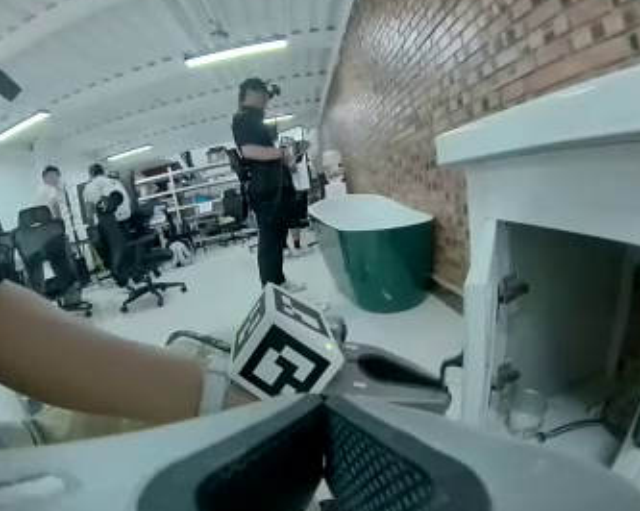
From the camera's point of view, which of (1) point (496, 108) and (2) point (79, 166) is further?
(2) point (79, 166)

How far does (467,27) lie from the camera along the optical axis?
0.906 m

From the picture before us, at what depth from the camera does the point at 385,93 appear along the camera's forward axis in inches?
79.49

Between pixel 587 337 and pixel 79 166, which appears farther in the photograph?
pixel 79 166

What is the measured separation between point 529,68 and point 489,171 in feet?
2.208

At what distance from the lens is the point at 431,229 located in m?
1.639

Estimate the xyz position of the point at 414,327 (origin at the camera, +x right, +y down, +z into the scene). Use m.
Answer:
(0.505, 0.389, 1.499)

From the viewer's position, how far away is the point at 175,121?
16.458 feet

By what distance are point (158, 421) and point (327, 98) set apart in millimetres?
5377

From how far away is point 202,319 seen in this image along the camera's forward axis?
2.241 meters

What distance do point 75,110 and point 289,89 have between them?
3.783m

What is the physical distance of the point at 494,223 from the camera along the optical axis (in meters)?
0.398

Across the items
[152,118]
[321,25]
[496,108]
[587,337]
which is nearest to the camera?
[587,337]

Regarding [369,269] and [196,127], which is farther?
[196,127]

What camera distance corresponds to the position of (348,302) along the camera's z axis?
6.502 ft

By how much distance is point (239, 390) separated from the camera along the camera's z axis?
218mm

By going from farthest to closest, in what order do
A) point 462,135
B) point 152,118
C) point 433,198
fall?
point 152,118 > point 433,198 > point 462,135

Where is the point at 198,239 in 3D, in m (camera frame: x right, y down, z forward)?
(-2.357, -0.312, 5.422)

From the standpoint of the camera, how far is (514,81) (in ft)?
2.556

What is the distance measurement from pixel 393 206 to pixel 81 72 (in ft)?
14.181

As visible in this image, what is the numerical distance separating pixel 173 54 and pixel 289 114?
2.509 meters

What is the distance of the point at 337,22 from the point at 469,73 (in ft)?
10.274

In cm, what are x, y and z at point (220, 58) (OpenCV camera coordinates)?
(-118.2, -231.2, 292.8)
